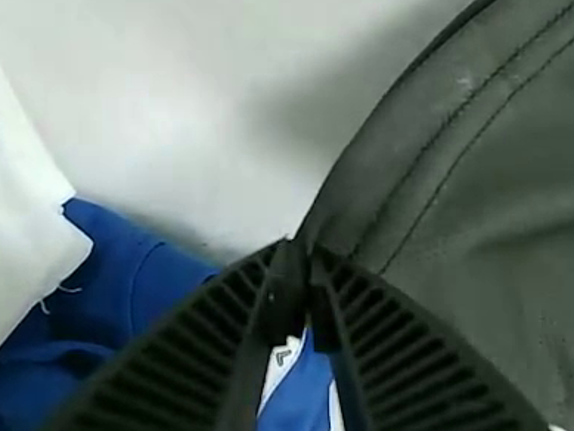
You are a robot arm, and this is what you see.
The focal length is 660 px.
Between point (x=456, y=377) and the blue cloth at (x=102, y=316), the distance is 132 mm.
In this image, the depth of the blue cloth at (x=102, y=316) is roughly 200 mm.
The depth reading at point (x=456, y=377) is 93 mm.
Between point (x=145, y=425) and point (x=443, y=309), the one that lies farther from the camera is point (x=443, y=309).
